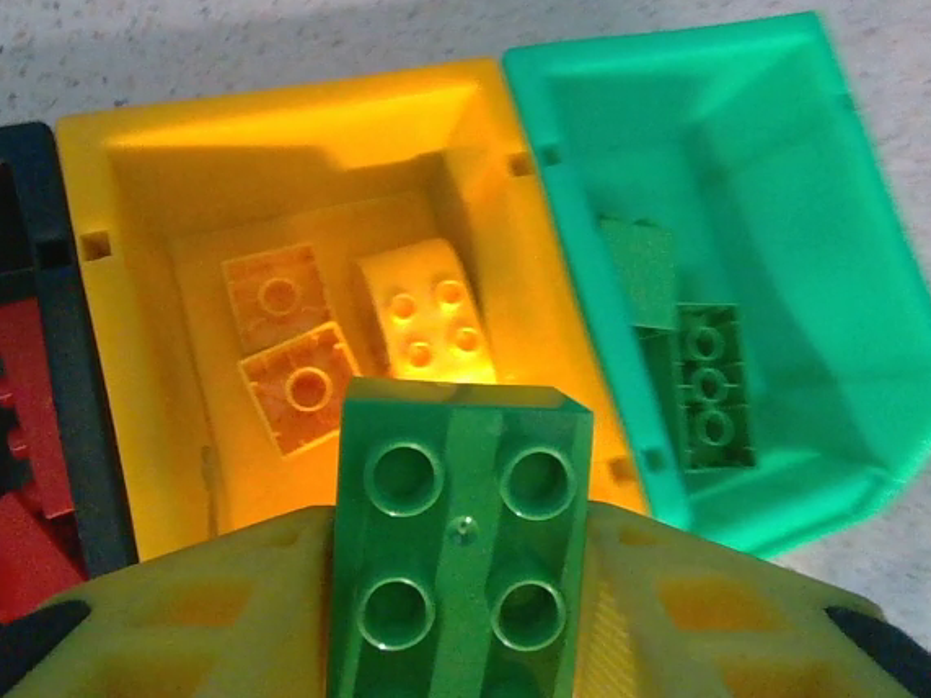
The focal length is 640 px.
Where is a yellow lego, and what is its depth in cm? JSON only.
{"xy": [434, 340], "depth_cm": 20.1}
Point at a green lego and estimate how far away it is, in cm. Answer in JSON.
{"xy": [463, 478], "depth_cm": 7.7}
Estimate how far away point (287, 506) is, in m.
0.218
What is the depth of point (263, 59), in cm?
25.3
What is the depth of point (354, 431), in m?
0.076
